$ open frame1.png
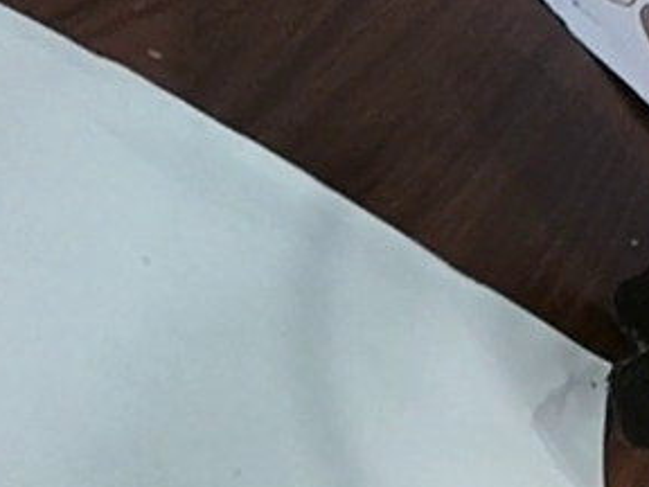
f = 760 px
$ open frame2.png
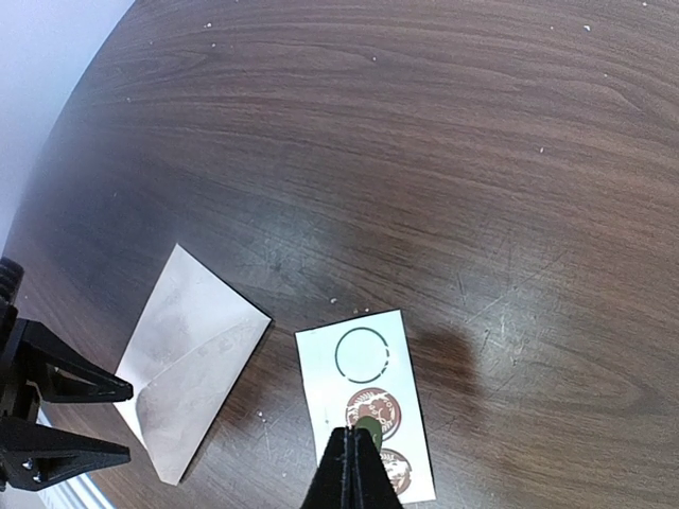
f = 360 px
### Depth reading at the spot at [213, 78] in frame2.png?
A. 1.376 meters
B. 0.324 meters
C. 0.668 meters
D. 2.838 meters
B

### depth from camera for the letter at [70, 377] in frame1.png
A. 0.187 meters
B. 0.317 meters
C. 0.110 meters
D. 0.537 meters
C

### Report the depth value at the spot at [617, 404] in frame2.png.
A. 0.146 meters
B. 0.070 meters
A

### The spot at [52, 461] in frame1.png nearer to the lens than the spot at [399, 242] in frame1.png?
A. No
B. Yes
B

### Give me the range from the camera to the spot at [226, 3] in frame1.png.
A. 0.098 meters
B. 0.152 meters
B

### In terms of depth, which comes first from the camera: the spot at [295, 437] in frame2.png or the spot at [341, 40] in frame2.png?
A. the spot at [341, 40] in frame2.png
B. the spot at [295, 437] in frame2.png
B

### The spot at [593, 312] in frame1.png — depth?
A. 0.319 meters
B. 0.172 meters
B

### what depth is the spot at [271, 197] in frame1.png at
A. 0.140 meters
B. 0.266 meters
A

